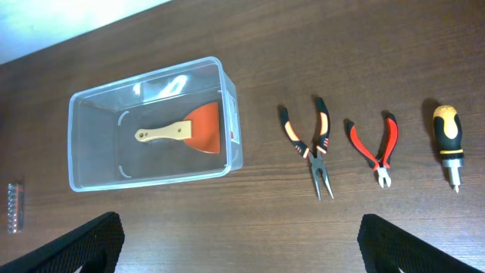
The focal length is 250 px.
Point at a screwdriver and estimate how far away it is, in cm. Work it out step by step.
Position in the image: (447, 125)
Edge pixels: (444, 105), (456, 192)
Apparent size = sqrt((456 - 444)^2 + (192 - 105)^2) = 88 px
Real size: about 12.4 cm
Depth = focal length * real size / apparent size = 250 * 12.4 / 88 = 35.2 cm
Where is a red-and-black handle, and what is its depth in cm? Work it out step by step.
Position in the image: (301, 148)
Edge pixels: (280, 110), (306, 156)
Apparent size = sqrt((306 - 280)^2 + (156 - 110)^2) = 53 px
Real size: about 9.1 cm
Depth = focal length * real size / apparent size = 250 * 9.1 / 53 = 42.9 cm
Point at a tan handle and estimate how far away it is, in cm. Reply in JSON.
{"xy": [177, 131], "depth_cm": 47.5}
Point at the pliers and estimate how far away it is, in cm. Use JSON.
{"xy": [319, 167], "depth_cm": 39.6}
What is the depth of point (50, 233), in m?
0.573
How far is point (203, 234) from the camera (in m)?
0.454
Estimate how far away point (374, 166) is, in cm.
37.4
